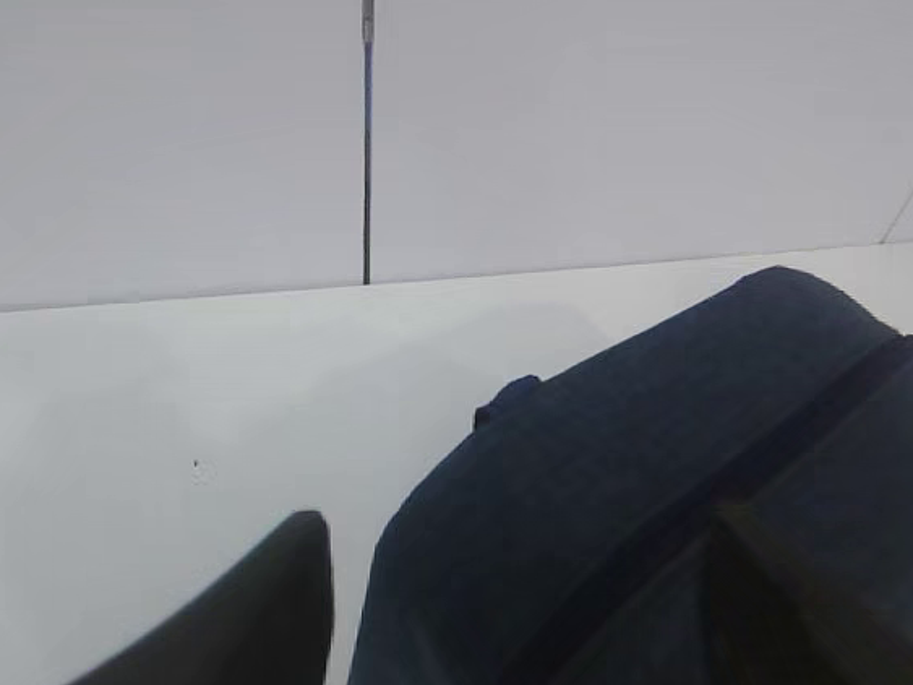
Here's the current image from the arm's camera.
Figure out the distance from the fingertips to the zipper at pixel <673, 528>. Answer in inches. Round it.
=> The zipper at pixel <673, 528> is 3 inches away.
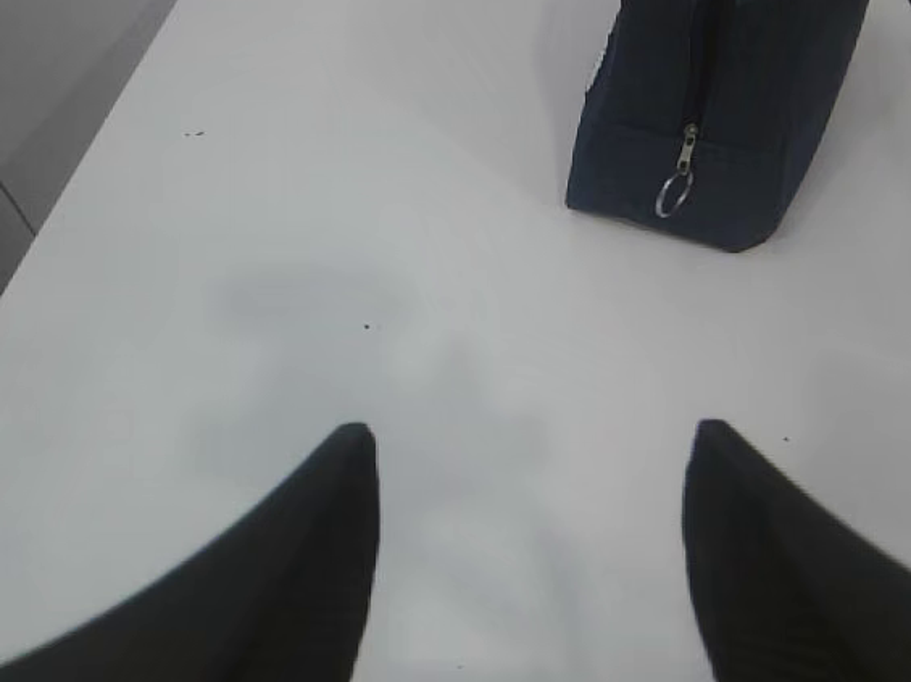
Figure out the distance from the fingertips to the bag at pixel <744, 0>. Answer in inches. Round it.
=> The bag at pixel <744, 0> is 10 inches away.
